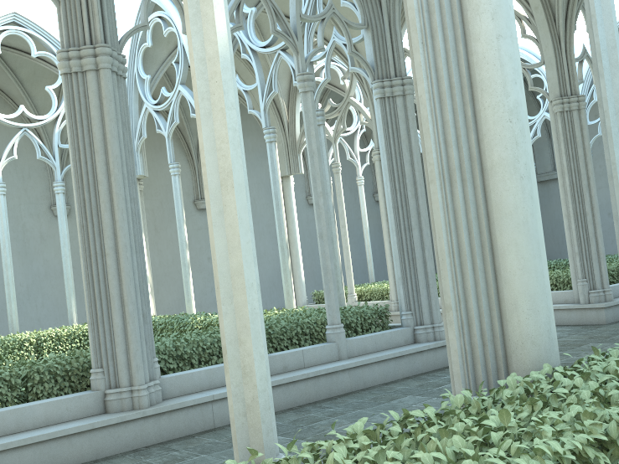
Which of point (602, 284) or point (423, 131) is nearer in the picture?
point (423, 131)

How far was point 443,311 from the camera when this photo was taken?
4.32 m

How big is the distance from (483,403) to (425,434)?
0.70 m

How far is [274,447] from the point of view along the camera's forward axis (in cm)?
298

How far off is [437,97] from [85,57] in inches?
187

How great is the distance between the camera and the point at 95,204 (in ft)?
24.5

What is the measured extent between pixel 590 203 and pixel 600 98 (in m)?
8.67

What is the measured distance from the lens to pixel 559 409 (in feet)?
10.4

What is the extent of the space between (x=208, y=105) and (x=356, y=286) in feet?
53.8

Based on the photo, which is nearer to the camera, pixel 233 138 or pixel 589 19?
pixel 233 138

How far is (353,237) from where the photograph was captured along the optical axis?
1078 inches

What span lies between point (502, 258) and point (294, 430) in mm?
3959

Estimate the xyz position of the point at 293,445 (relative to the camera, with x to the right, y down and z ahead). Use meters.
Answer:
(-0.06, 0.78, 2.71)

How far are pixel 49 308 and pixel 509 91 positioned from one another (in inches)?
711

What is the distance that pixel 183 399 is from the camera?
766 centimetres

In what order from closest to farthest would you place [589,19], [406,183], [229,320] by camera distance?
[229,320]
[589,19]
[406,183]

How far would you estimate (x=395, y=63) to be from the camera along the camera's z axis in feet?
34.8

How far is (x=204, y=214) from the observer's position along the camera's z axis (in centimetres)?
2334

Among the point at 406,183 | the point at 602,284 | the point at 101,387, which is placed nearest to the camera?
the point at 101,387

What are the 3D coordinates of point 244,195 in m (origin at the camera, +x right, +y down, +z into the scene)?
(-0.27, -0.15, 3.03)

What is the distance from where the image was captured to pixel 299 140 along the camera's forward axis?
19507mm

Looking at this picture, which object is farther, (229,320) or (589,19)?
(589,19)

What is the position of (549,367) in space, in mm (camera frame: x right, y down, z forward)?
(1138, 644, 3573)
